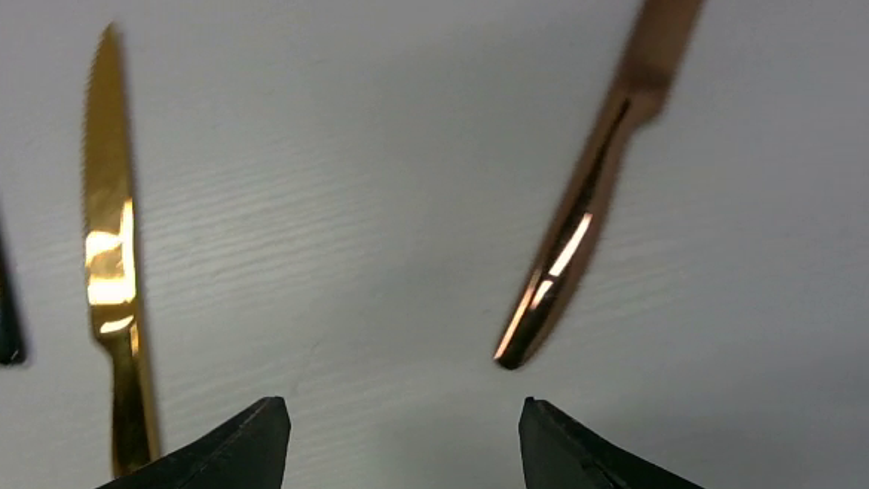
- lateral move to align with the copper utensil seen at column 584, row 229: 6.3 centimeters right
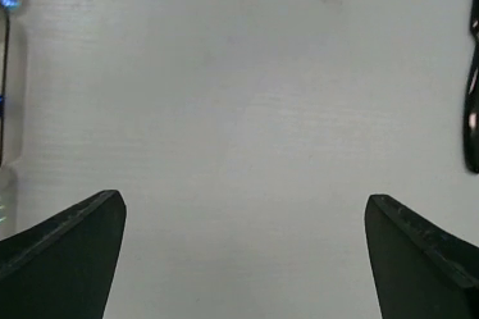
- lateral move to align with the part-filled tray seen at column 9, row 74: 13.0 centimeters left
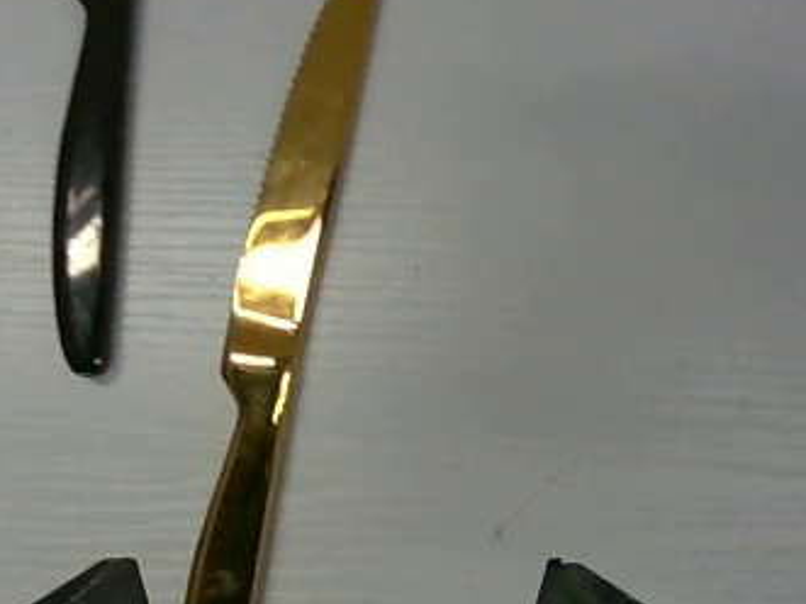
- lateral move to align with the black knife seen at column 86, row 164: 6.4 centimeters left
